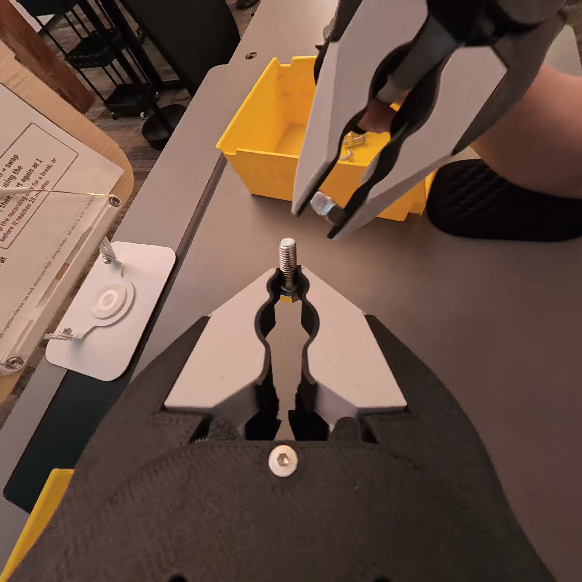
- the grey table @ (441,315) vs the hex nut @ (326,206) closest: hex nut
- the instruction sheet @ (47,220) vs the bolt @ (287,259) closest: bolt
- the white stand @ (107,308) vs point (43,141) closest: point (43,141)
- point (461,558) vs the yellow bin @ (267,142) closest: point (461,558)
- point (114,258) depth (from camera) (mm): 419
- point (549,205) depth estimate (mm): 303
